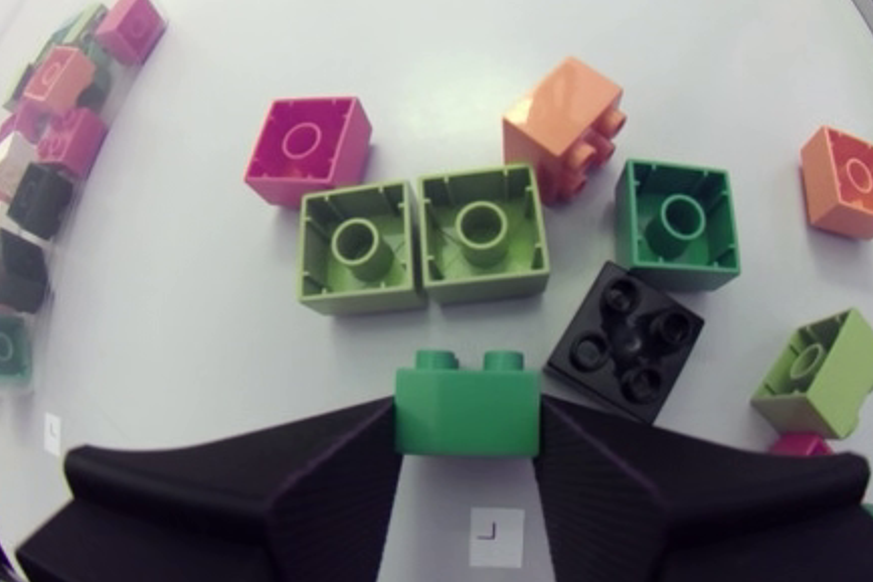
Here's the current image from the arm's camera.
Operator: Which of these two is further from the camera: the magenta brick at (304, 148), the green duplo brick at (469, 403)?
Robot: the magenta brick
